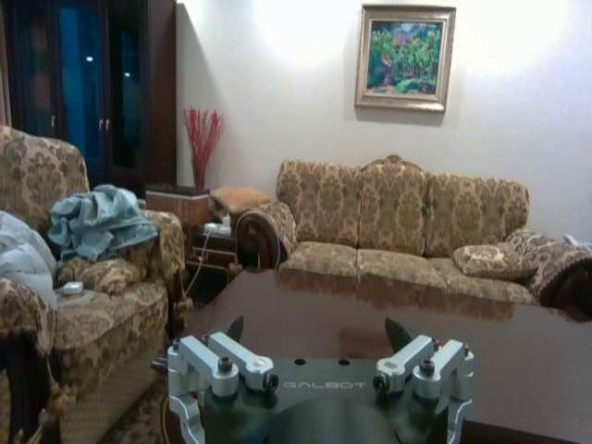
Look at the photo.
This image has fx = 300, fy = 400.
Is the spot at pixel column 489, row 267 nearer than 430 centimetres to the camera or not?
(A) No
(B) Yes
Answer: (B)
